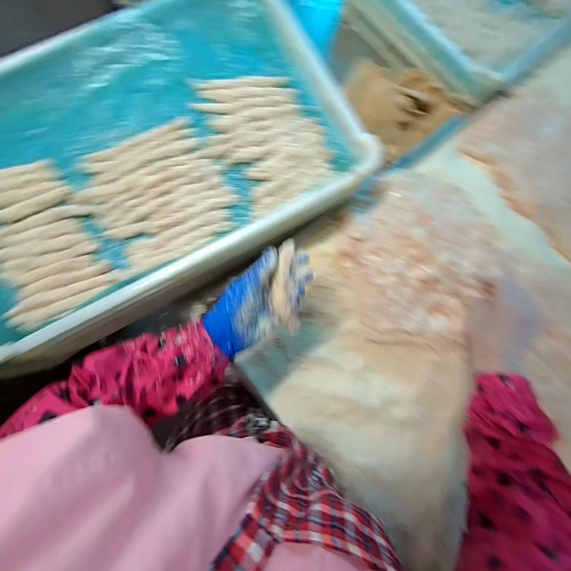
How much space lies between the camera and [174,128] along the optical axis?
1.412 ft

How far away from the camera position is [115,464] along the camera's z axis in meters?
0.197

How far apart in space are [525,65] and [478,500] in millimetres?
718

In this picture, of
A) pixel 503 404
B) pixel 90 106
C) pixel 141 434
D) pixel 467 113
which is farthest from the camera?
pixel 467 113

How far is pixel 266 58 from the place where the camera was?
0.475m

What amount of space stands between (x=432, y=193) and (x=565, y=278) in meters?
0.232

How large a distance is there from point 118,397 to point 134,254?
0.691ft

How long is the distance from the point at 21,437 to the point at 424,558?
21.20 inches

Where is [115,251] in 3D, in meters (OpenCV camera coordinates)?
(-0.247, -0.049, 0.409)

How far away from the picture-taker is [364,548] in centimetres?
21.7

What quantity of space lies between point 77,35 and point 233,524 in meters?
0.624

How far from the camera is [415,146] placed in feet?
1.781

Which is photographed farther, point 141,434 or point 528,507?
point 528,507

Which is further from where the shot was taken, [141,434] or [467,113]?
[467,113]

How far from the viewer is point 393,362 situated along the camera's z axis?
0.453m

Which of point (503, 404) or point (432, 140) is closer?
point (503, 404)

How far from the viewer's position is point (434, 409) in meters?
0.449

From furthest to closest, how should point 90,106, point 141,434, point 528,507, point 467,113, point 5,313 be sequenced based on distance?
1. point 467,113
2. point 90,106
3. point 5,313
4. point 528,507
5. point 141,434

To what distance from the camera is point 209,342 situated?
0.959 ft

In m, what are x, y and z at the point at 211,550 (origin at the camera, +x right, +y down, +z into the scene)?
(-0.046, 0.163, 0.174)

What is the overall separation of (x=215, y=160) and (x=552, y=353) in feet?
1.945

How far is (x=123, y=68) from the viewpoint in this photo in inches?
17.22

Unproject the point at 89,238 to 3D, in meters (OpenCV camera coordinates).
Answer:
(-0.284, -0.067, 0.409)
